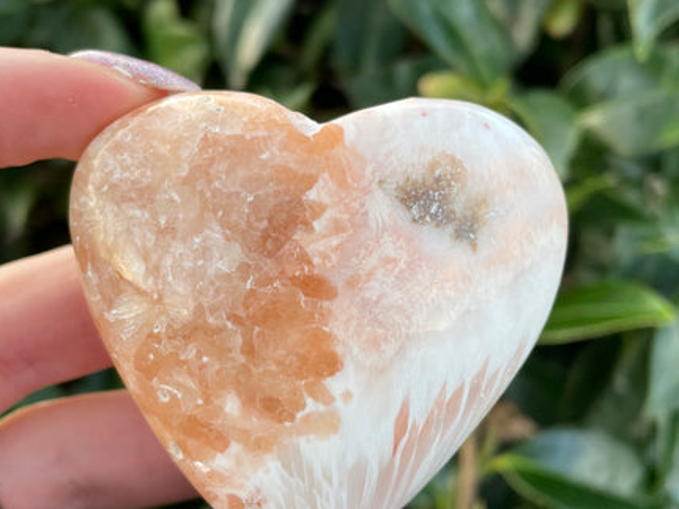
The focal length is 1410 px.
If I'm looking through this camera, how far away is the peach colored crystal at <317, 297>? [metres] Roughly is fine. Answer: about 0.18 metres
